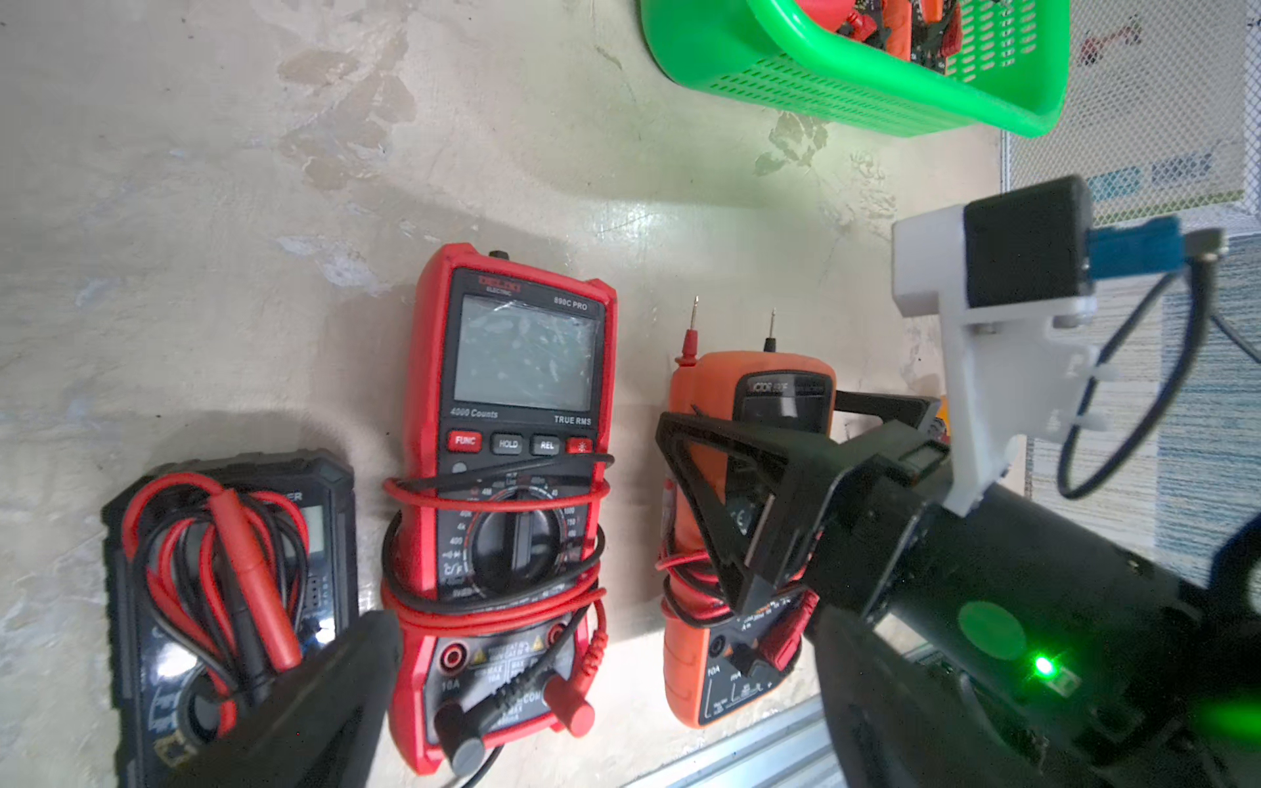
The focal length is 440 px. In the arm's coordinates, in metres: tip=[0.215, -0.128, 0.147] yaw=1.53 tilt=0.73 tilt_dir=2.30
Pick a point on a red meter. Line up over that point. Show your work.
Red meter: at (510, 477)
Spot straight below the gripper: (492, 531)
Gap right in the image ≈ 0.006 m
Gap up in the image ≈ 0.019 m
Image right, in the arm's axes = (cos(yaw), sin(yaw)) = (cos(1.53), sin(1.53)) = (0.041, 0.999)
Image up, in the arm's axes = (-sin(yaw), cos(yaw)) = (-0.999, 0.041)
Move = gap right × image right + gap up × image up = 0.006 × (0.041, 0.999) + 0.019 × (-0.999, 0.041) = (-0.019, 0.007) m
Goal = tip + move = (0.215, -0.128) + (-0.019, 0.007) = (0.196, -0.121) m
Length of the move = √((-0.019)² + 0.007²) = 0.02025 m
Lined up before moving (within 0.02 m)? 0.02025 ≥ 0.02, so no
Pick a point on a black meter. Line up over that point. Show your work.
Black meter: at (314, 484)
Spot straight below the gripper: (492, 531)
Gap right in the image ≈ -0.055 m
Gap up in the image ≈ 0.019 m
Image right, in the arm's axes = (cos(yaw), sin(yaw)) = (cos(1.53), sin(1.53)) = (0.041, 0.999)
Image up, in the arm's axes = (-sin(yaw), cos(yaw)) = (-0.999, 0.041)
Move = gap right × image right + gap up × image up = -0.055 × (0.041, 0.999) + 0.019 × (-0.999, 0.041) = (-0.021, -0.054) m
Goal = tip + move = (0.215, -0.128) + (-0.021, -0.054) = (0.194, -0.182) m
Length of the move = √((-0.021)² + (-0.054)²) = 0.058 m
Lined up before moving (within 0.02 m)? 0.058 ≥ 0.02, so no
